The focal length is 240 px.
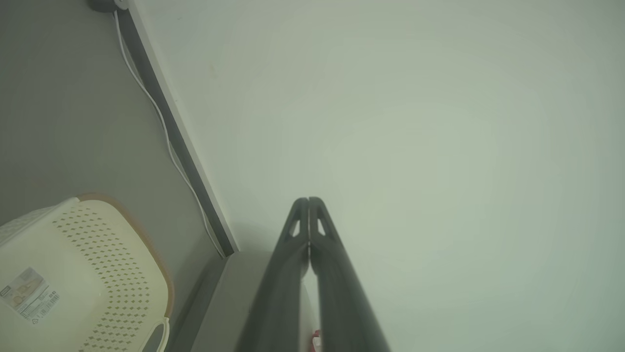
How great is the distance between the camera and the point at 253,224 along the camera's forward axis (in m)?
0.931

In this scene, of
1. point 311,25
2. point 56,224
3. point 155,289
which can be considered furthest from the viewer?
point 311,25

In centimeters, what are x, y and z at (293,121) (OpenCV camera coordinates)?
(-5.9, -19.4, 70.7)

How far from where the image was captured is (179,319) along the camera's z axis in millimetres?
684

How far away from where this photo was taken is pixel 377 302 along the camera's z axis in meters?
1.098

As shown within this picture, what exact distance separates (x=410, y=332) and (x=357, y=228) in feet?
2.415

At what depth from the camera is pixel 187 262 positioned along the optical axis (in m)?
0.772

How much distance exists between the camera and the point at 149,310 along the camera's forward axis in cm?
46.4

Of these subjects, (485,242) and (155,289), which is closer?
(155,289)

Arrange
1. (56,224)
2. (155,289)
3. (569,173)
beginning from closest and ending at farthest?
1. (56,224)
2. (155,289)
3. (569,173)

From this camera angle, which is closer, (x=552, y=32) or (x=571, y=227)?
(x=552, y=32)

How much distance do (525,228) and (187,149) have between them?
1177mm

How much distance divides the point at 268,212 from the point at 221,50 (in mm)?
539

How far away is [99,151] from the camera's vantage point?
1.701 feet

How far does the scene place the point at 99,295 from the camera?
18.42 inches

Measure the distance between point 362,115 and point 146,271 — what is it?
641mm

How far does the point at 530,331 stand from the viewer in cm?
106.9

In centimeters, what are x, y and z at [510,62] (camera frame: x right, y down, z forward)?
(50.3, -31.8, 58.8)

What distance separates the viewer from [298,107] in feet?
2.249

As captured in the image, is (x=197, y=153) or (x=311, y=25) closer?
(x=311, y=25)

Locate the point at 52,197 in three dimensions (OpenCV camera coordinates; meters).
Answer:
(-0.485, 0.020, 0.415)

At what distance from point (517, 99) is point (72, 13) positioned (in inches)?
43.31

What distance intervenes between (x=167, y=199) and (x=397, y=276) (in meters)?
0.906
